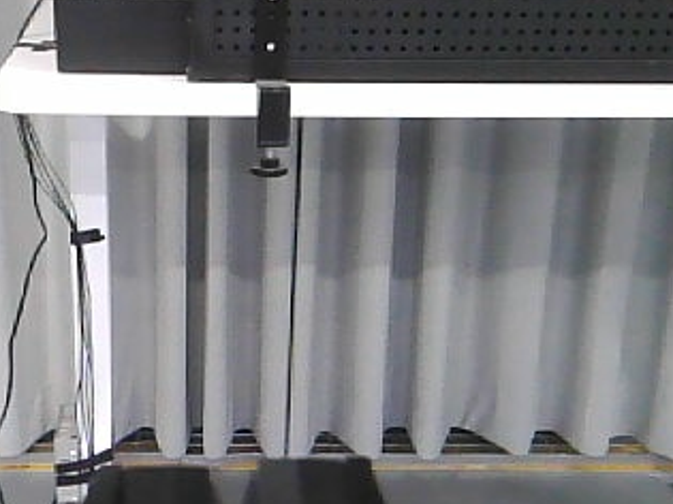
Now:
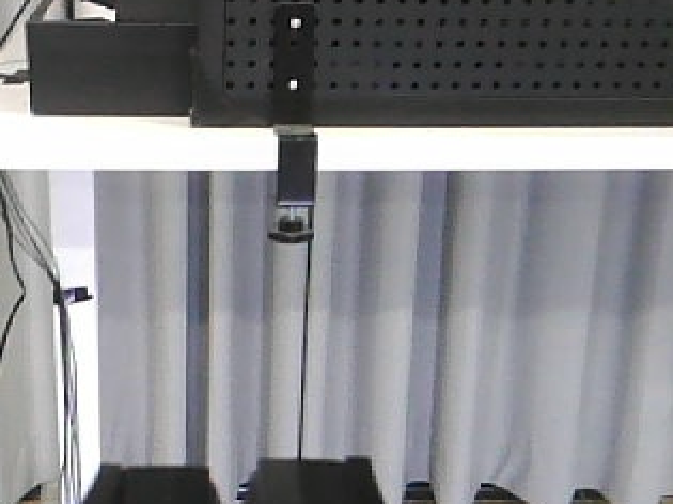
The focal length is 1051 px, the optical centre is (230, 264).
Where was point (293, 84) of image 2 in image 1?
[271, 46]
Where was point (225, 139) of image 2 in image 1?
[215, 91]
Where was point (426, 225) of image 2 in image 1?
[401, 193]
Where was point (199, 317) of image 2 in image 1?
[198, 274]
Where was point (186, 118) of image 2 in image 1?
[184, 75]
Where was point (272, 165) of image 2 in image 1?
[253, 112]
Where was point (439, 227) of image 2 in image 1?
[411, 193]
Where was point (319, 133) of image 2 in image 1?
[292, 86]
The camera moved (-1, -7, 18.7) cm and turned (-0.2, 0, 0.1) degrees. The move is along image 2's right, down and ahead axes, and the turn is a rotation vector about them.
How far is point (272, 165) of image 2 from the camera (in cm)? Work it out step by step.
In image 1: (253, 112)
Lens distortion: small
With the camera's turn undone = (253, 112) rotated by (0.2, 0, -0.1) degrees = (253, 108)
Parallax in y = 108 − 165 = -57 px
Pixels from centre = 108 − 264 = -156 px
Depth = (focal length × move down − pixels from centre × move ahead) / parallax = (1051 × (-7) − (-156) × 18.7) / (-57) = (-7357 − (-2917.2)) / (-57) = -4439.8 / (-57) = 77.9 cm
